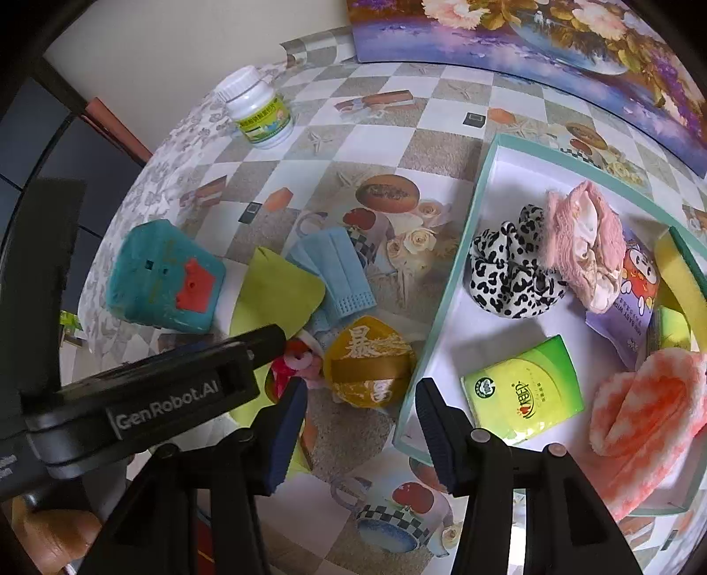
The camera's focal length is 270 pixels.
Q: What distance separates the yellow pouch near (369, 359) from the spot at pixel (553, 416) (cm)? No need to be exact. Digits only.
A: 11
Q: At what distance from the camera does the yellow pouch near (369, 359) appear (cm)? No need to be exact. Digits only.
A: 15
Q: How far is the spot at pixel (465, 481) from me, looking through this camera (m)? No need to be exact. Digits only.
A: 0.06
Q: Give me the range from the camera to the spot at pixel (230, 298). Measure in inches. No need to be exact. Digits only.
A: 9
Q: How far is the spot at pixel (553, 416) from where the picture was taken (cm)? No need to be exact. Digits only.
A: 11
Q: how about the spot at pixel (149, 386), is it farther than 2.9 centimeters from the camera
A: Yep.
